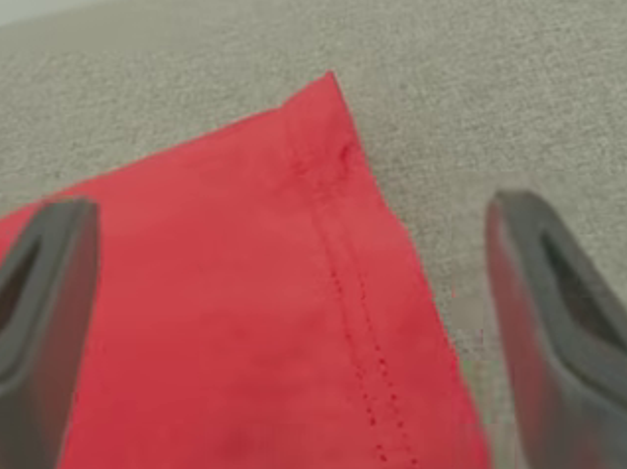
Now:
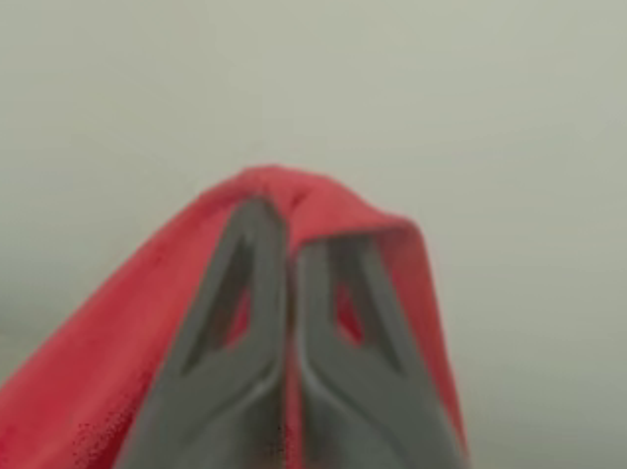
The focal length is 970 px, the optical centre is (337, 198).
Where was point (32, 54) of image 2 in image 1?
out of view
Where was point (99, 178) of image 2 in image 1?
out of view
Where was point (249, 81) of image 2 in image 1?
out of view
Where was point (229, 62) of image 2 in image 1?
out of view
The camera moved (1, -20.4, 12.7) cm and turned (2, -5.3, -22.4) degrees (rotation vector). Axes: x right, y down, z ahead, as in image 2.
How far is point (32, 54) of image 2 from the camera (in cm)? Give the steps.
Same point in image 1: out of view, so can't triangulate
Estimated depth ≈ 47.1 cm
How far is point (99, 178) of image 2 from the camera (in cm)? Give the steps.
Same point in image 1: out of view, so can't triangulate
Estimated depth ≈ 49.3 cm
